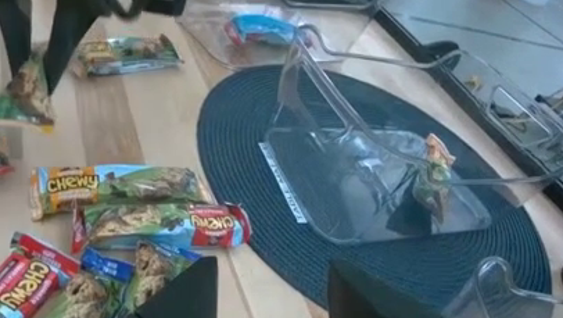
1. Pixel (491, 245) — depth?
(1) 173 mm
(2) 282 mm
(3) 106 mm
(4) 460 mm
(4) 460 mm
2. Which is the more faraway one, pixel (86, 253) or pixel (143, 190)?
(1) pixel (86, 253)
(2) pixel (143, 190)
(2) pixel (143, 190)
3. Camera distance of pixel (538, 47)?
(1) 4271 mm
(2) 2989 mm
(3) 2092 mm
(1) 4271 mm
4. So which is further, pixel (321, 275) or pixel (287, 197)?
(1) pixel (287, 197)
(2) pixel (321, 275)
(1) pixel (287, 197)
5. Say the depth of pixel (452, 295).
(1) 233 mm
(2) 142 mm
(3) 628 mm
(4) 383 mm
(4) 383 mm
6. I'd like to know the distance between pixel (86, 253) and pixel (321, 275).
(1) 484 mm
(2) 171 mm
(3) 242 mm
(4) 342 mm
(2) 171 mm
